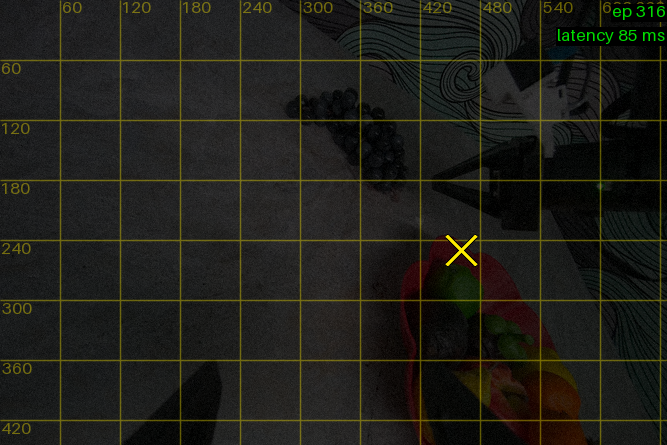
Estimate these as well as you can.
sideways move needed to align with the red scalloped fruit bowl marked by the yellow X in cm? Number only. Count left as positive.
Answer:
-16.8
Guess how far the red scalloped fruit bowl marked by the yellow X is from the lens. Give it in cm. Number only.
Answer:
30.3
